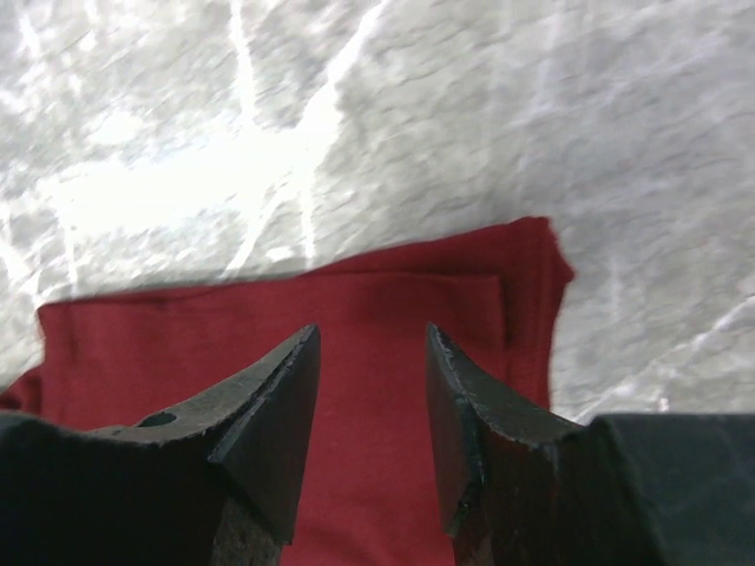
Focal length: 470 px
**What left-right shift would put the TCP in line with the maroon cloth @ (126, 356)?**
Left: 105 millimeters

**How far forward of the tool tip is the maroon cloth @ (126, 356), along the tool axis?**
Approximately 18 millimeters

